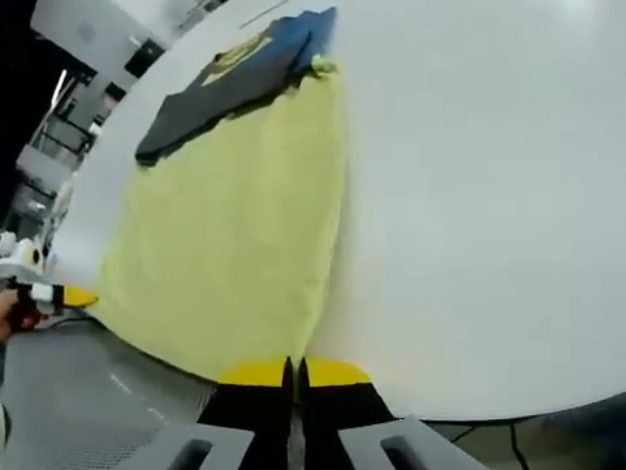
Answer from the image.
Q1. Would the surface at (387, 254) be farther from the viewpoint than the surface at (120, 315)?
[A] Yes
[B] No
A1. B

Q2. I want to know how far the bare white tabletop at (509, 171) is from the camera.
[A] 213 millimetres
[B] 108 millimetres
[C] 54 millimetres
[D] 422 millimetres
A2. B

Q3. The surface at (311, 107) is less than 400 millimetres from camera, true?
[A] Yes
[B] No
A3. A

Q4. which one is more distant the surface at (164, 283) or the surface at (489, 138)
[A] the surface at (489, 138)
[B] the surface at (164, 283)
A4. B

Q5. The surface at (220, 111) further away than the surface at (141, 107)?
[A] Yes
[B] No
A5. B

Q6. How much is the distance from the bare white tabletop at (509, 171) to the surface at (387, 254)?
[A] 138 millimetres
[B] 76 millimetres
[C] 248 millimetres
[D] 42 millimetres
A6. B

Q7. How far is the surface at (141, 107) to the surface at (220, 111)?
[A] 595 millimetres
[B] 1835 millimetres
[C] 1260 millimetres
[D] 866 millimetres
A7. A

